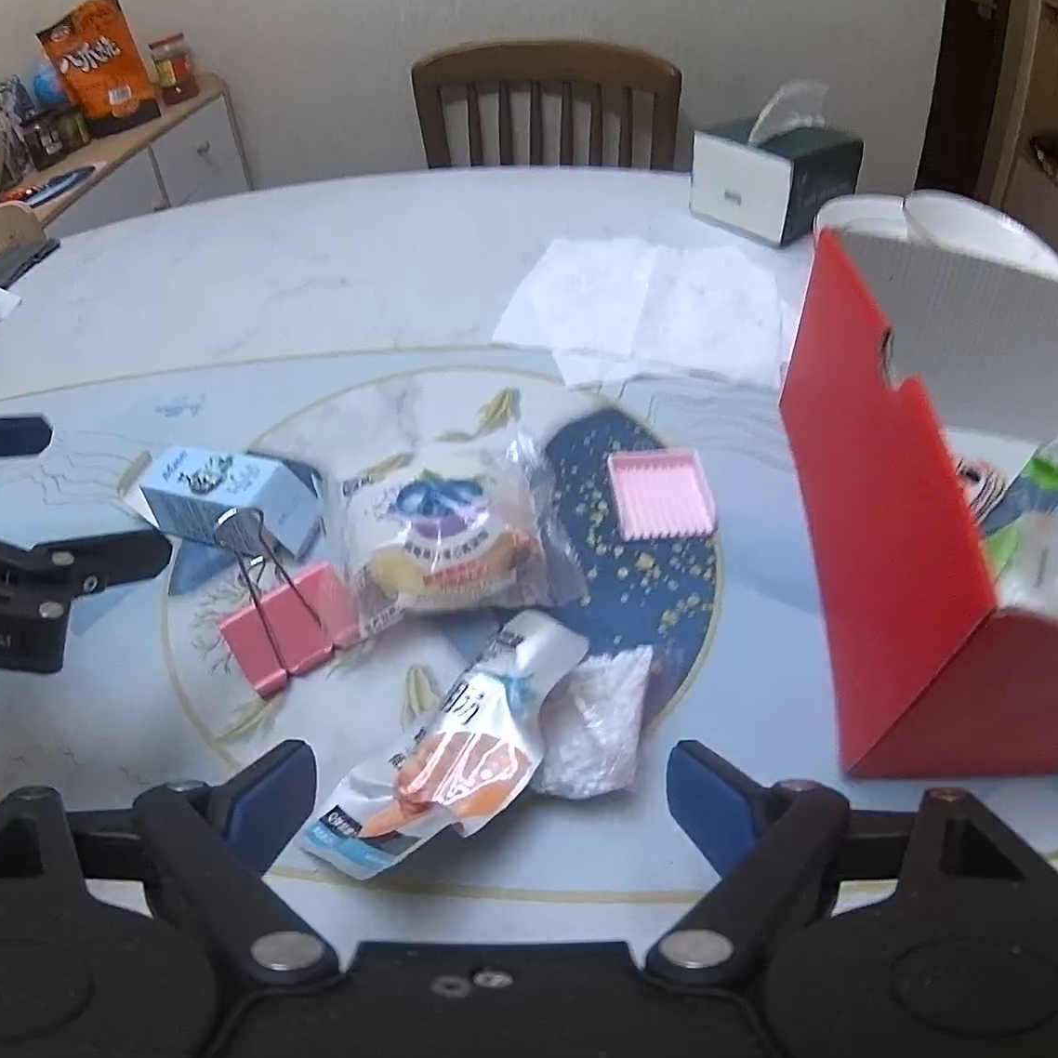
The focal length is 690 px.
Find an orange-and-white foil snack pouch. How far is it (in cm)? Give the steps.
Pixel: (481, 749)
Endpoints: (342, 871), (585, 639)
Size in pixels = sqrt((585 - 342)**2 + (871 - 639)**2) = 336 px
Actual size ~ 10.2 cm
Depth = focal length * actual size / size in pixels = 690 * 10.2 / 336 = 20.9 cm
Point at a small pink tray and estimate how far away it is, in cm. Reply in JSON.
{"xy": [661, 494], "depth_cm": 30.2}
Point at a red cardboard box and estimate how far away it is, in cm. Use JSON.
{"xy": [951, 682], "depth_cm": 15.9}
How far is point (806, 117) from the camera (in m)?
0.422
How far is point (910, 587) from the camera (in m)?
0.181
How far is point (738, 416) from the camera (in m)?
0.333
